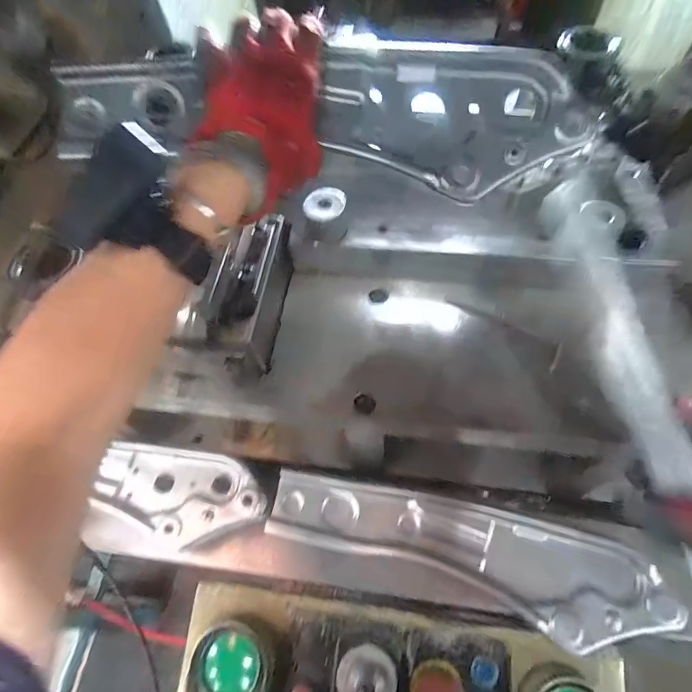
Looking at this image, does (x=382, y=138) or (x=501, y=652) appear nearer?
(x=382, y=138)

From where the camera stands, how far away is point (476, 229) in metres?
0.424

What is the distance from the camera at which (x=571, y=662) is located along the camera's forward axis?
1.590ft

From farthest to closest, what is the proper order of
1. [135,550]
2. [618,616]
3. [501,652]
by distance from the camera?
[135,550] → [501,652] → [618,616]

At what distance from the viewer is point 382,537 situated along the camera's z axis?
50.9 centimetres

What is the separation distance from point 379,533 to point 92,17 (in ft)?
3.020

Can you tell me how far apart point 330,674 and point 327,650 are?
23mm

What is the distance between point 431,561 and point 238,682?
0.934 ft

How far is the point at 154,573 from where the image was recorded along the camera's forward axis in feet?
3.676

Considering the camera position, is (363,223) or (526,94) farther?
(363,223)

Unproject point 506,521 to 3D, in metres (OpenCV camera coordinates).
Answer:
(0.182, 0.198, 0.490)

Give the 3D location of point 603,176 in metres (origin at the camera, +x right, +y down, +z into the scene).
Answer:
(0.254, -0.167, 0.427)

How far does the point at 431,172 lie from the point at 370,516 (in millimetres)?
382

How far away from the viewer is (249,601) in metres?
0.541

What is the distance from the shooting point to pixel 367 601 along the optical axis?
52.1 cm

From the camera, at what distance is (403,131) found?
1.199ft

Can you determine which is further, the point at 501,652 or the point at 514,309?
the point at 501,652

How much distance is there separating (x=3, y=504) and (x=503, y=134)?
0.414m

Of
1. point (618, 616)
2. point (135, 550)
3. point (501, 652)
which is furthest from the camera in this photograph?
point (135, 550)

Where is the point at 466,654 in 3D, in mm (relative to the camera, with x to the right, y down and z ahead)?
(141, 360, 505)

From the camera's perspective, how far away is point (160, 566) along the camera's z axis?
1.122 m

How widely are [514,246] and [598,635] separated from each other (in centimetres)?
39.6

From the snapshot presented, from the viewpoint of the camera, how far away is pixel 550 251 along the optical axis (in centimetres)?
39.1
